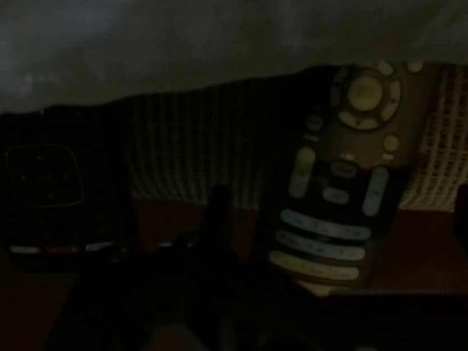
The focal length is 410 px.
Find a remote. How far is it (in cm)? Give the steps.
Location: (339, 176)
Edges: (283, 150), (405, 188)
Apparent size = √((405 - 283)² + (188 - 150)²) = 128 px
Actual size ≈ 4.7 cm
Distance from the camera = focal length · actual size / apparent size = 410 · 4.7 / 128 = 15.1 cm
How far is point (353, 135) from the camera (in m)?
0.14
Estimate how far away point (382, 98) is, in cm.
14.0
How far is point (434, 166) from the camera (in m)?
0.17
